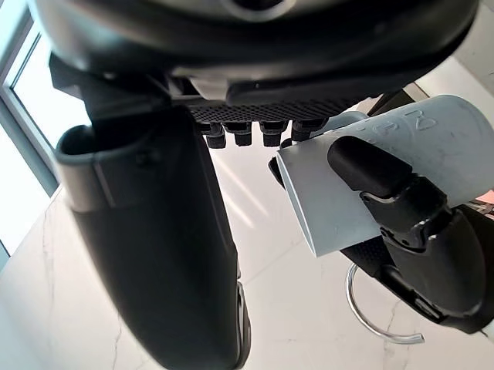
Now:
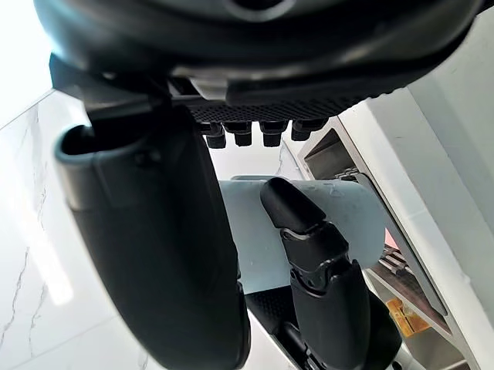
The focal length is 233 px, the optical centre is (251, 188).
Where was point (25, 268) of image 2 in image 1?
hidden
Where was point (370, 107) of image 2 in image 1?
hidden
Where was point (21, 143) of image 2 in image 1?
hidden
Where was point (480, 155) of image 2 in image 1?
out of view
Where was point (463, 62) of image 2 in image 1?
out of view
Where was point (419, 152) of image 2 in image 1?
out of view
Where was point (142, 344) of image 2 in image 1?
on the gripper
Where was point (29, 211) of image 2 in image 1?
hidden
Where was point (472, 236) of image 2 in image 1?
out of view
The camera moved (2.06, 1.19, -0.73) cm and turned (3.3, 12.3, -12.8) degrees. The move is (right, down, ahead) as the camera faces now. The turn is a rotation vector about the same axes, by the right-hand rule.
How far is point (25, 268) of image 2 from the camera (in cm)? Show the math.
In image 1: hidden, so can't triangulate
Depth by eye ≈ 79.3 cm
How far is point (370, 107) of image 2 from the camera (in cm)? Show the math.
In image 1: hidden, so can't triangulate
Depth by eye ≈ 22.0 cm
